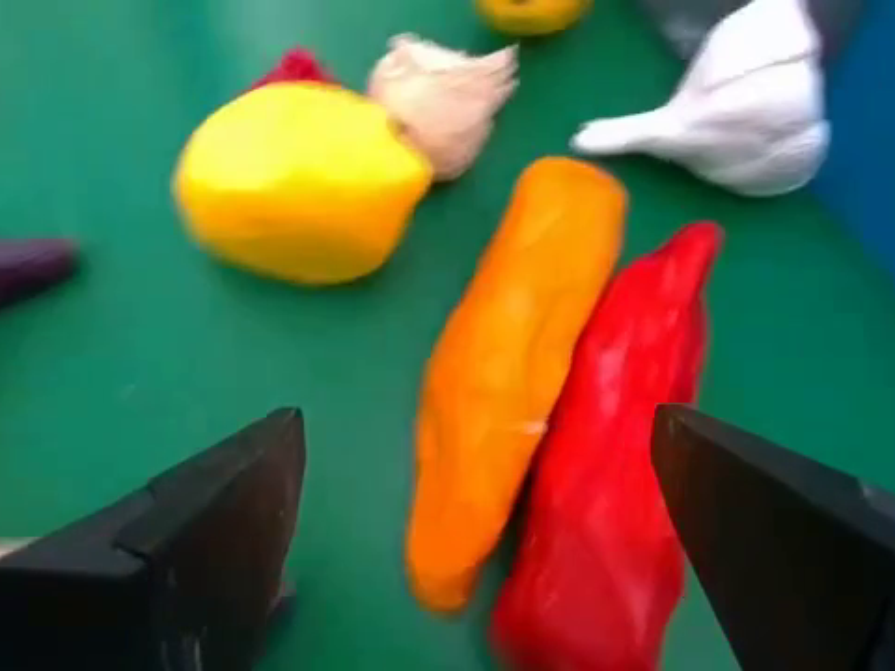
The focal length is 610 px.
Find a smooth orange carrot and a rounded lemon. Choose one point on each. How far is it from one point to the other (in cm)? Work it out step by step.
Smooth orange carrot: pixel (513, 366), depth ≈ 14.6 cm
Rounded lemon: pixel (301, 181), depth ≈ 15.6 cm
Difference in the image plane ≈ 7.1 cm
Depth difference = 15.6 - 14.6 = 1.0 cm
Straight-line distance = sqrt(difference in the image plane^2 + depth difference^2) = sqrt(7.1^2 + 1.0^2) = 7.2 cm
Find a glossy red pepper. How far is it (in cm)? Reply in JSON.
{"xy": [612, 448], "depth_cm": 13.9}
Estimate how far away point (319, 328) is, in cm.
18.4
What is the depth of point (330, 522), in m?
0.16
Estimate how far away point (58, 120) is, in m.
0.22
